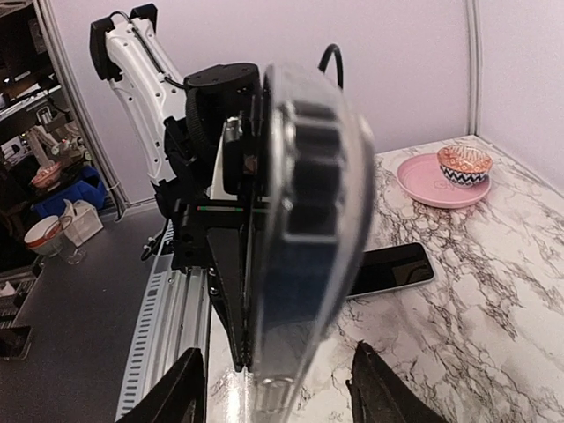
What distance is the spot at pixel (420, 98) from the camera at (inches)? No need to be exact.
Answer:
28 in
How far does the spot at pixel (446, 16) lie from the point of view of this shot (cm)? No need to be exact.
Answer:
59 cm
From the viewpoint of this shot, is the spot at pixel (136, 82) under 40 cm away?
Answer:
yes
